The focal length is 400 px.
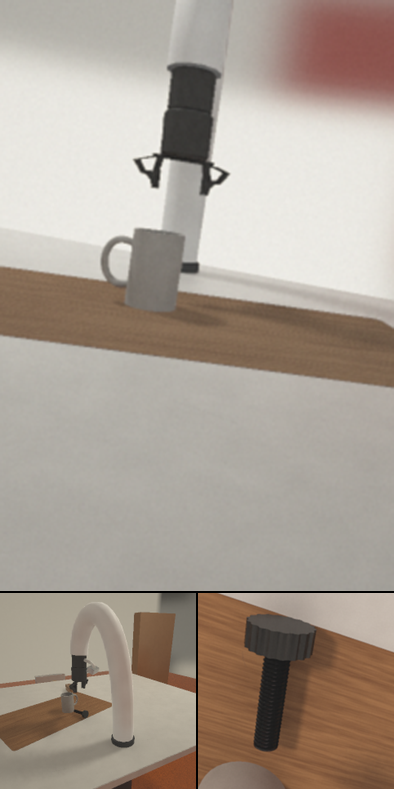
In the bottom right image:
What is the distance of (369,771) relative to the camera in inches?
10.96

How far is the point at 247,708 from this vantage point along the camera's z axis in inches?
10.57

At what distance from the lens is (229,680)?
26.2 centimetres

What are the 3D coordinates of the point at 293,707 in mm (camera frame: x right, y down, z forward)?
(-1, 11, 265)

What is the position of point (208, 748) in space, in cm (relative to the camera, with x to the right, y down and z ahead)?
(-6.0, 4.0, 28.3)

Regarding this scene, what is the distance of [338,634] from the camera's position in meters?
0.24

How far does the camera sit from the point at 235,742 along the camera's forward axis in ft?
0.92

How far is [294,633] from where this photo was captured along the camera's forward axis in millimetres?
210

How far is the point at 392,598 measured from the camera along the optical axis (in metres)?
0.23

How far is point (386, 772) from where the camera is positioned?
277 millimetres

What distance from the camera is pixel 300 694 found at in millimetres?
261
